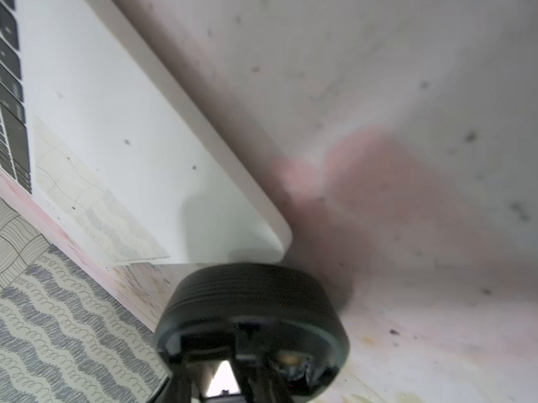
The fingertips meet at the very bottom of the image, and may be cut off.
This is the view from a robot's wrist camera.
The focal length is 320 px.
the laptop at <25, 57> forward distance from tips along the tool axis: 4.8 cm.
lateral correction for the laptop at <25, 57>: Left.
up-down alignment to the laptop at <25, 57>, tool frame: 8.1 cm up.
